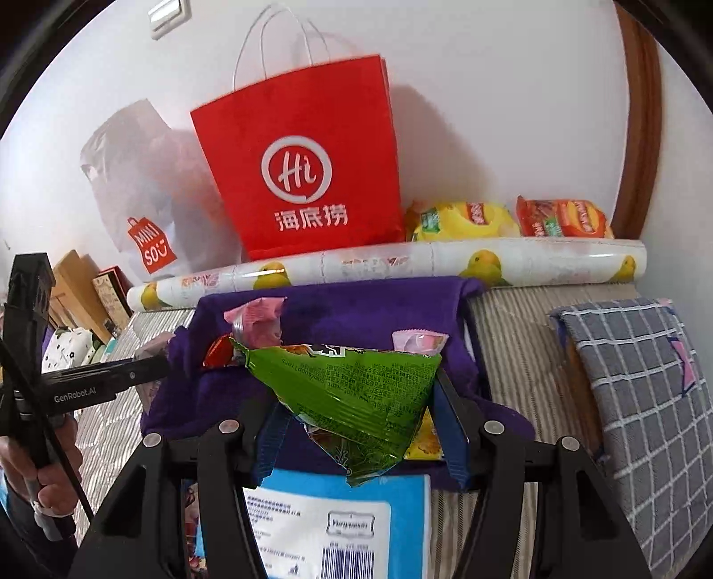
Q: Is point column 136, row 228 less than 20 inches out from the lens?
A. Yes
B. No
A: A.
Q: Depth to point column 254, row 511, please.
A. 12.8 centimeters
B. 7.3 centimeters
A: A.
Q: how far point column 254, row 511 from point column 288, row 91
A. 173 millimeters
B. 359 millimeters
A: B.
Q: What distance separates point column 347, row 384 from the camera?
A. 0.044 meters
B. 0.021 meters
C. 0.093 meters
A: C.
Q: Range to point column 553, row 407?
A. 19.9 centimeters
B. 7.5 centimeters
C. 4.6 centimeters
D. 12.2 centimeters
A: A.
